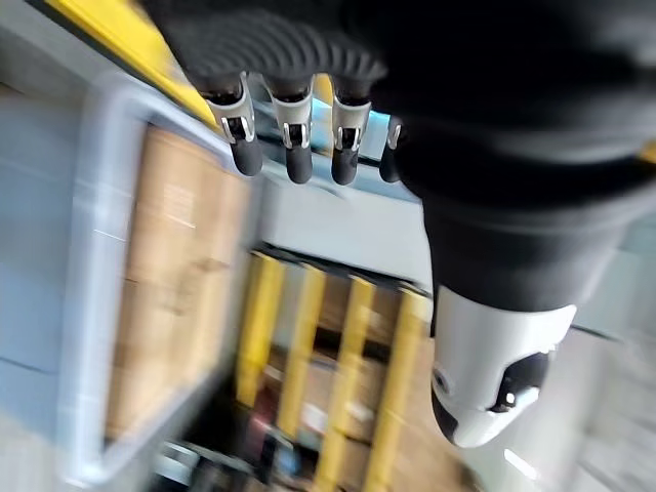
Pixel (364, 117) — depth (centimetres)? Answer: 15.5 centimetres
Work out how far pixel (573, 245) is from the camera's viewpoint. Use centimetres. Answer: 8.9 centimetres
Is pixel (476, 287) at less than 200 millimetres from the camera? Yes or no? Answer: yes
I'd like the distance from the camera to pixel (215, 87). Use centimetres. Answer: 10.6 centimetres
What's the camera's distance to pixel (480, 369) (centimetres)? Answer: 14.2 centimetres
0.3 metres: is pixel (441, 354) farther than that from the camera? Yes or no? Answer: no
